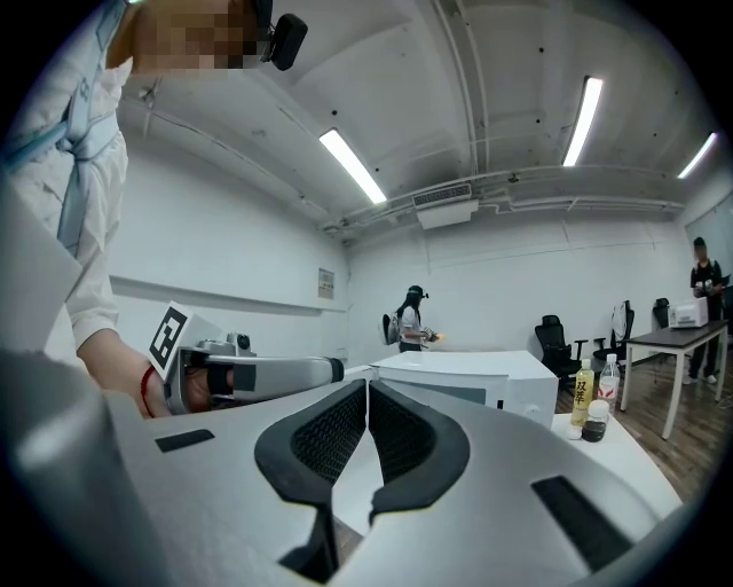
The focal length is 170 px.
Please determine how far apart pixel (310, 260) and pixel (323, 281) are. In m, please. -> about 0.44 m
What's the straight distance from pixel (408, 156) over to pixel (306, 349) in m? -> about 3.31 m
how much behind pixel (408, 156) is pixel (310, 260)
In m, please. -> about 0.85 m
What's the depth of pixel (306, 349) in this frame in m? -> about 2.66 m
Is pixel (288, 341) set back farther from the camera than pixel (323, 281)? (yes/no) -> no
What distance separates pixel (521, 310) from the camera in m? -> about 2.19 m
